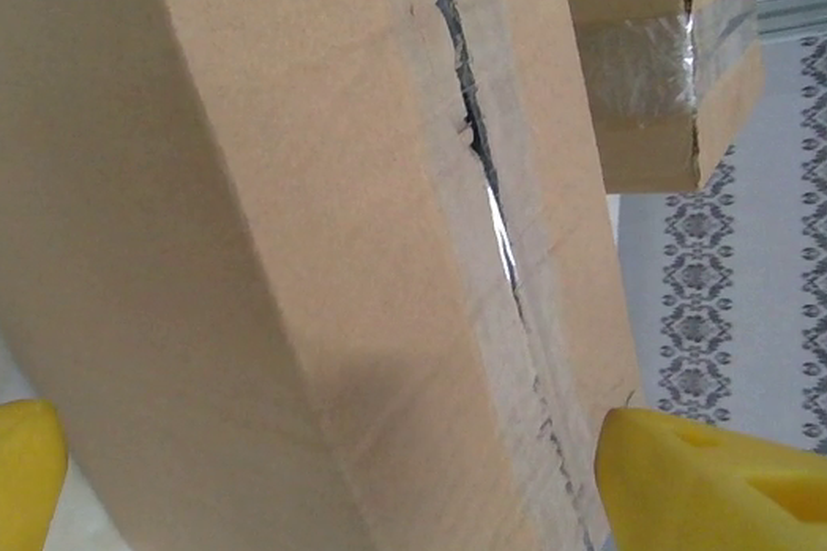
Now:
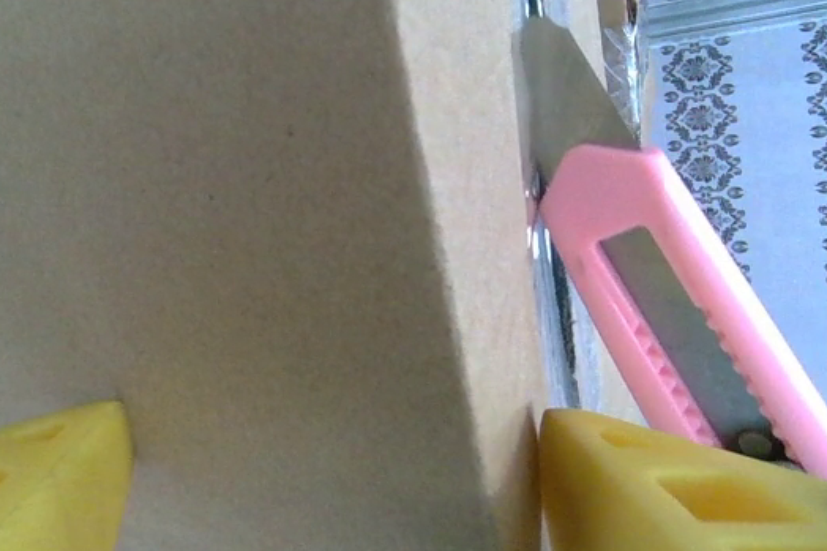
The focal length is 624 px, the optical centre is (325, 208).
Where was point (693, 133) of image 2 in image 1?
out of view
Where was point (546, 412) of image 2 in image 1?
on the gripper
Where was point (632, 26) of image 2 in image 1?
[688, 15]
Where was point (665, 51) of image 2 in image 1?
[805, 42]
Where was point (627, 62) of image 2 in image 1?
[682, 49]
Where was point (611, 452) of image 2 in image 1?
on the gripper
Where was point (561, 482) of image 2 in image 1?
on the gripper
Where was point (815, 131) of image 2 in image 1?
out of view
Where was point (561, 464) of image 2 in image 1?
on the gripper
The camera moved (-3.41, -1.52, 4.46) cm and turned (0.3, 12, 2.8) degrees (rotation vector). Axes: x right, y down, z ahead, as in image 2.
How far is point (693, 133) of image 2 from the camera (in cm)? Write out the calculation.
Match in image 1: out of view, so can't triangulate
Estimated depth ≈ 70.9 cm
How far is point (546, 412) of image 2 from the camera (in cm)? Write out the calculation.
Match in image 1: it moves with the camera, so can't triangulate
Estimated depth ≈ 8.8 cm
